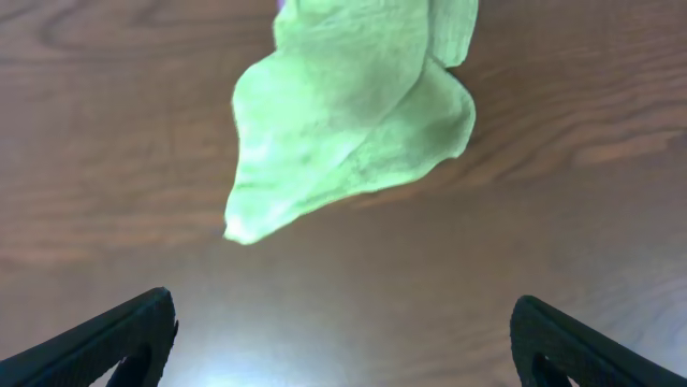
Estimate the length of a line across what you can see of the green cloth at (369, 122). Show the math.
Real size: about 23.3 cm
Endpoints: (236, 122), (473, 122)
Size in the image = 473 - 236 = 237 px
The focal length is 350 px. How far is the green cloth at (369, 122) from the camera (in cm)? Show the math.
Depth = focal length * real size / size in the image = 350 * 23.3 / 237 = 34.4 cm
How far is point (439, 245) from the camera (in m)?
0.330
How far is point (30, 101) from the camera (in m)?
0.361
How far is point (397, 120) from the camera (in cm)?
33.8
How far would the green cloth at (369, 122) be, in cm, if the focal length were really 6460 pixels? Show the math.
Depth = focal length * real size / size in the image = 6460 * 23.3 / 237 = 635.1 cm
